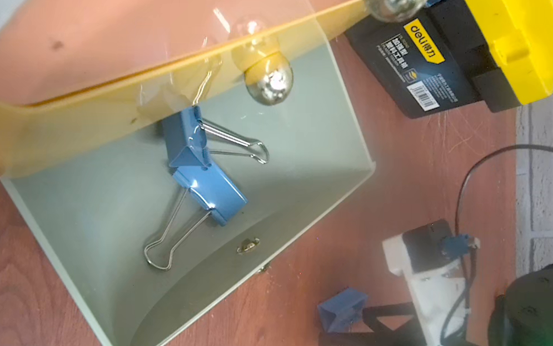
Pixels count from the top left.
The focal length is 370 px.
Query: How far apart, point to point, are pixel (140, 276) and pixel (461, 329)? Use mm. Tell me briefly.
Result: About 250 mm.
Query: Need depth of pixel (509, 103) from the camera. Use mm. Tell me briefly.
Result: About 391 mm from the camera.
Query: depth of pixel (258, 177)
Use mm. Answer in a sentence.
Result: It's 307 mm away.
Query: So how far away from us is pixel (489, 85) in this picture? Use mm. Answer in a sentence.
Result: The camera is 385 mm from pixel (489, 85).
